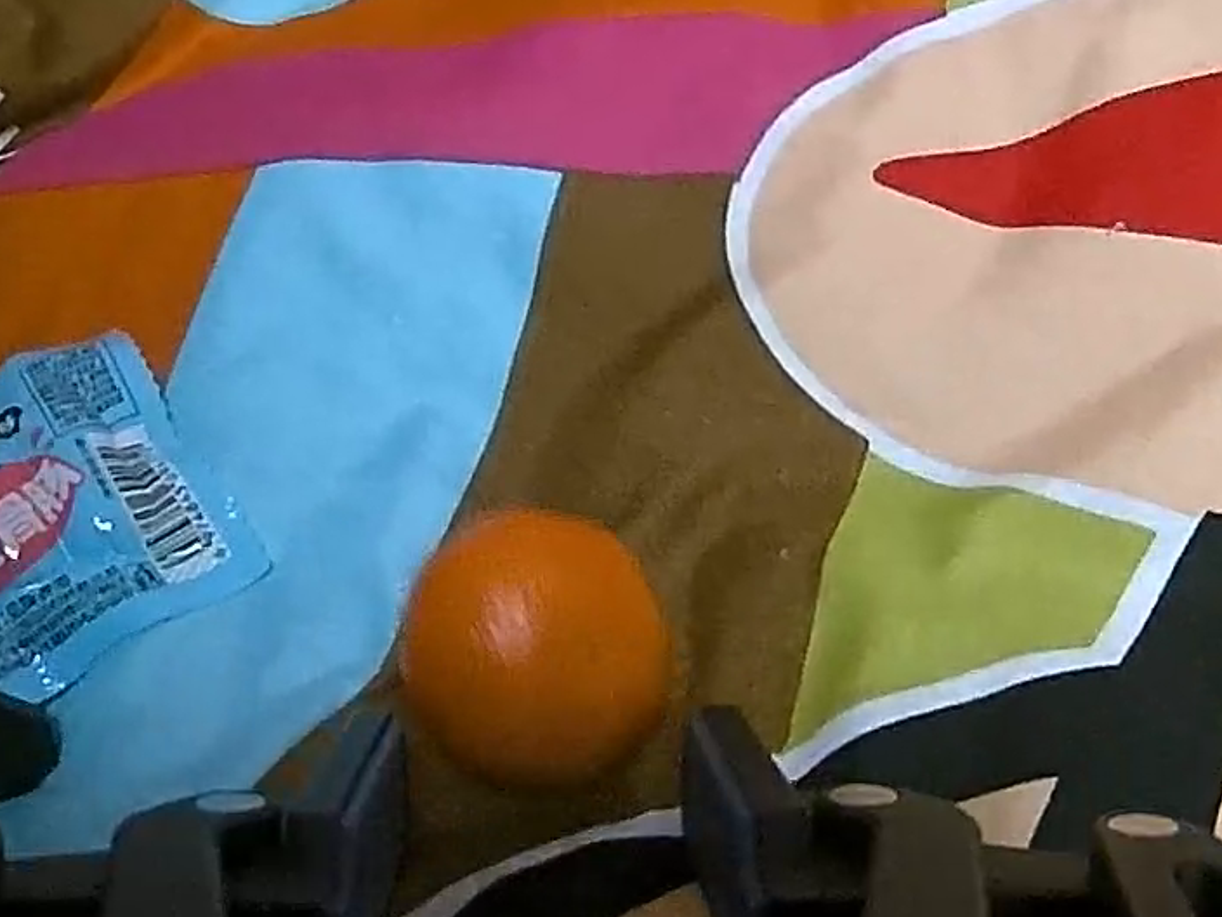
Question: For an observer opposite the camera and looking at it, does the light blue pouch @ [45, 521] appear to the left of the small orange @ [537, 662]?
[a] no [b] yes
Answer: [a] no

Question: A tray lid slides in from the camera's right side. Which is hidden last: the small orange @ [537, 662] or the light blue pouch @ [45, 521]?
[a] the light blue pouch [b] the small orange
Answer: [a] the light blue pouch

